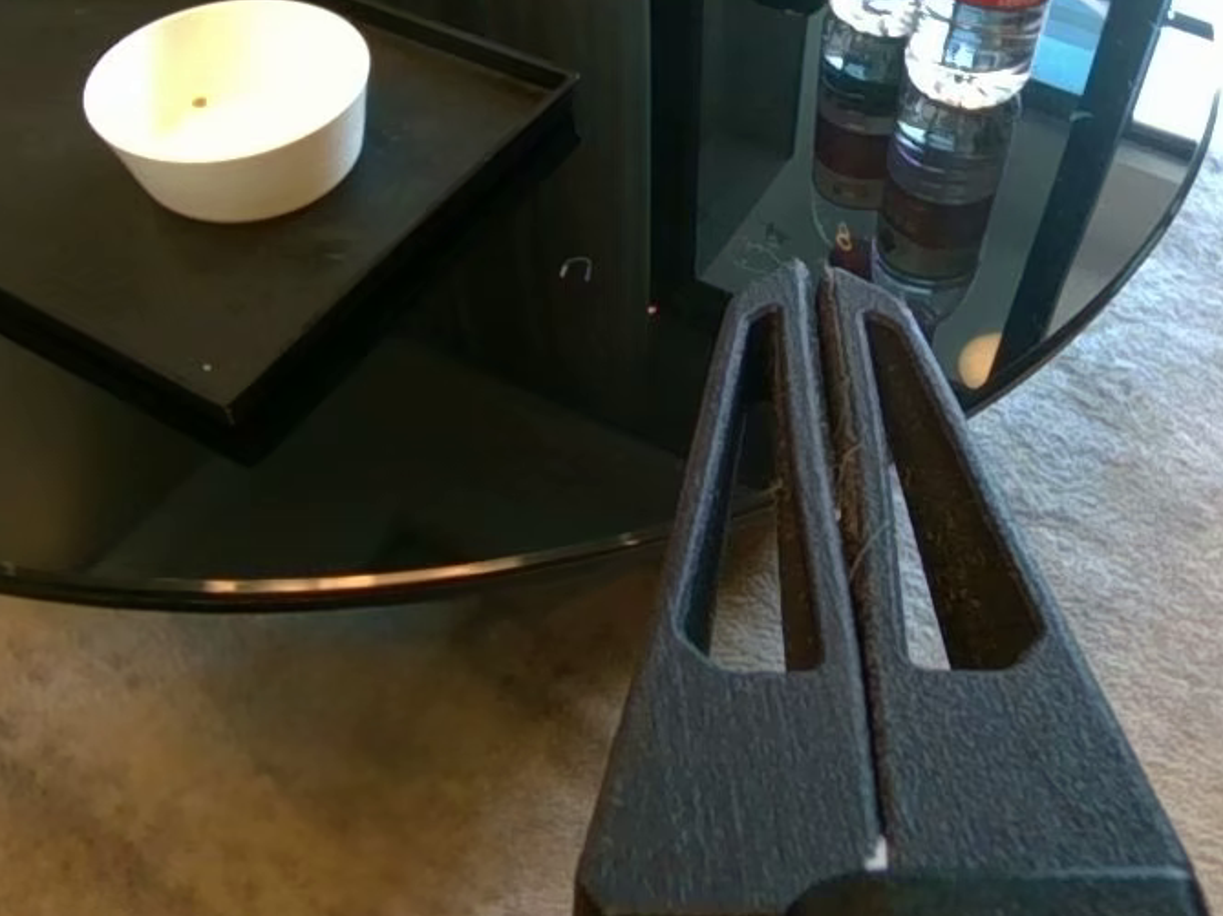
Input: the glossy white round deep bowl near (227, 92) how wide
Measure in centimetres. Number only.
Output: 11.7
